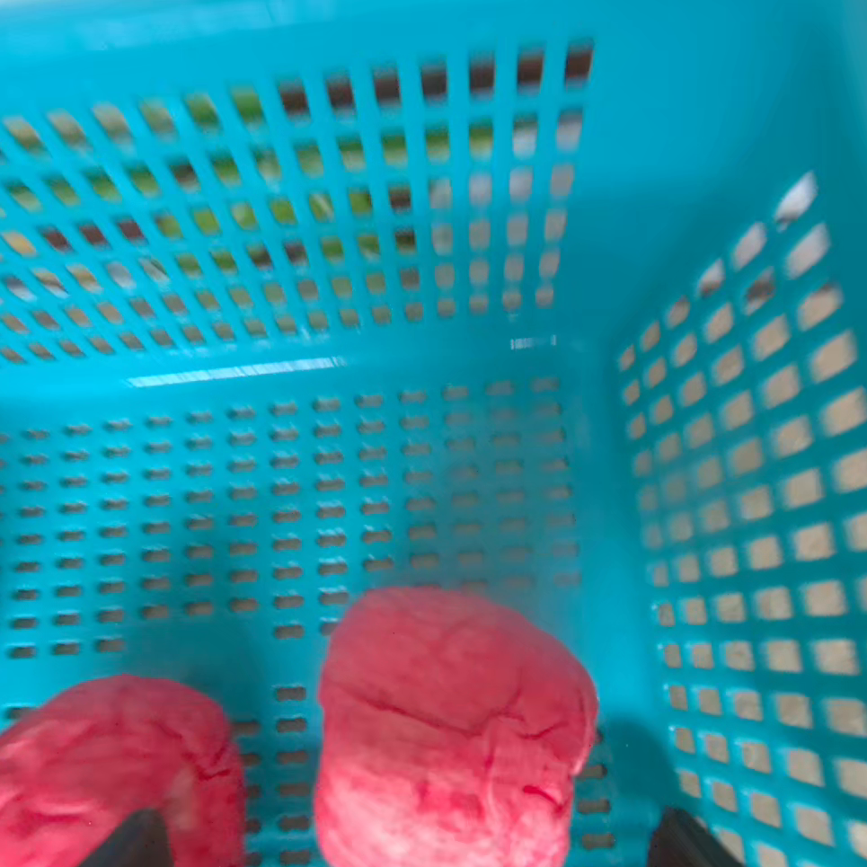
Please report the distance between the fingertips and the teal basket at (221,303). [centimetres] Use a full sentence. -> The distance separating the teal basket at (221,303) from the fingertips is 15.6 cm.
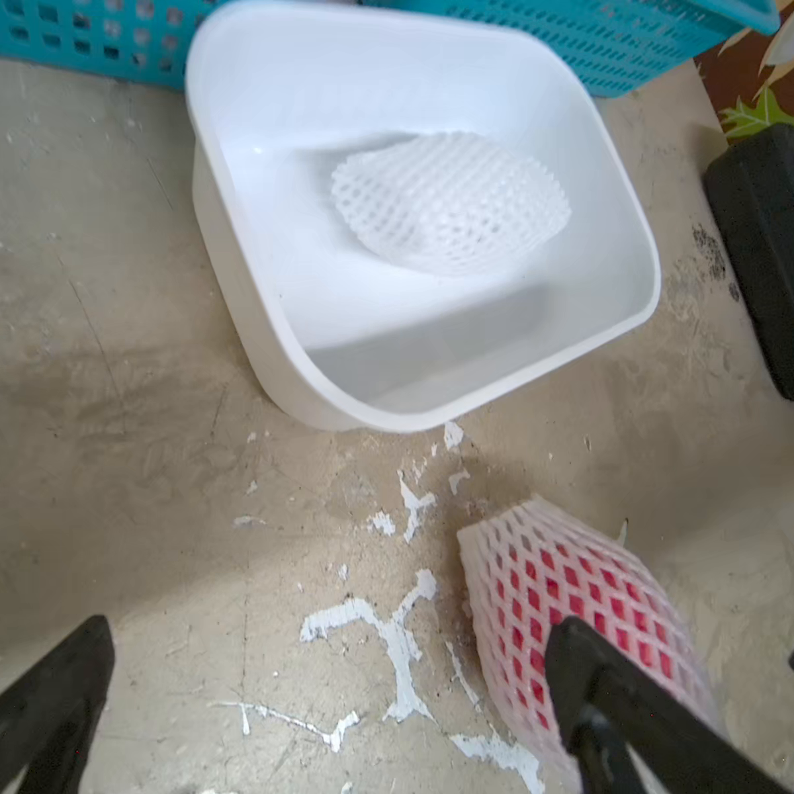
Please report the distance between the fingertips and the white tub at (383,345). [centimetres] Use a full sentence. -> The distance separating the white tub at (383,345) from the fingertips is 15.9 cm.
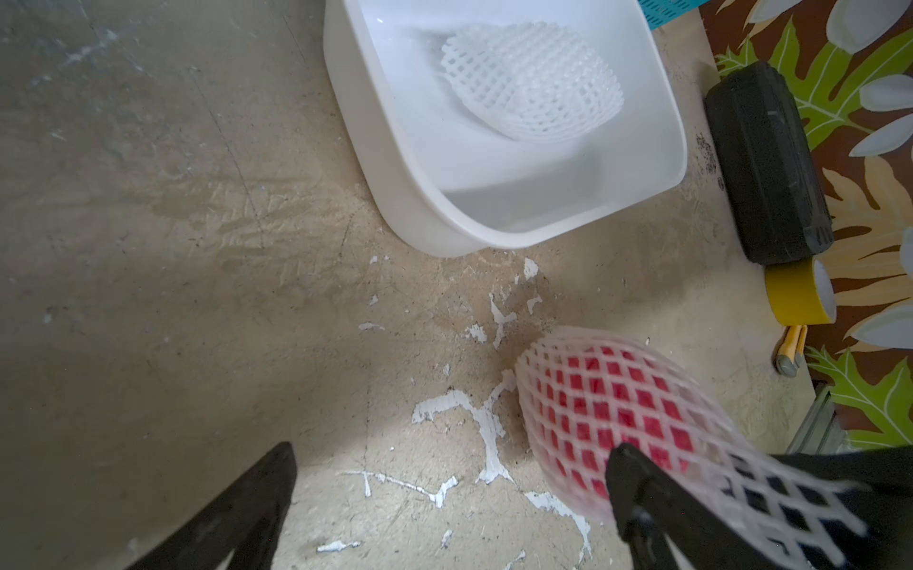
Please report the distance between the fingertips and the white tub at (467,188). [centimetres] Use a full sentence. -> The distance separating the white tub at (467,188) from the fingertips is 15.3 cm.
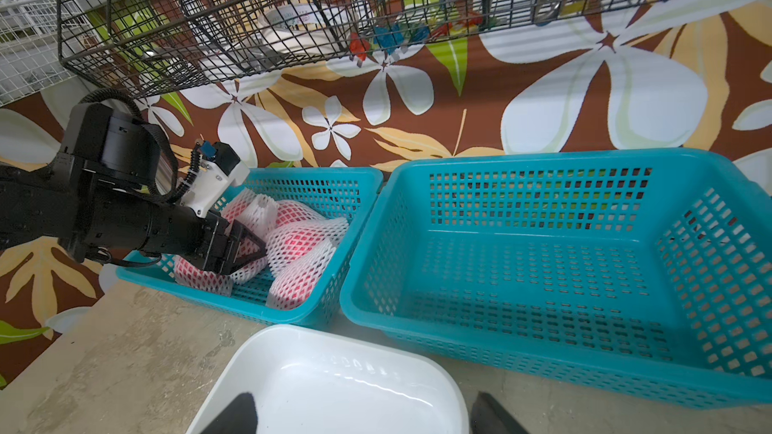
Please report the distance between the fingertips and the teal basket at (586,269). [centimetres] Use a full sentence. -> The distance separating the teal basket at (586,269) from the fingertips is 38.0 cm.
